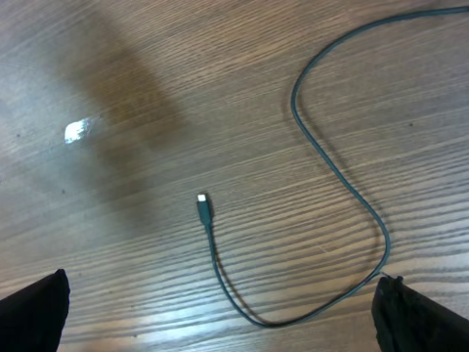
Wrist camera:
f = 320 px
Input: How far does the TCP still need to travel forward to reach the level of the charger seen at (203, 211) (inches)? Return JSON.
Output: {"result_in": 8.1}
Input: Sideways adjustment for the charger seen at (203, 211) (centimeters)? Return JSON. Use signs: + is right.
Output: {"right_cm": -1.9}
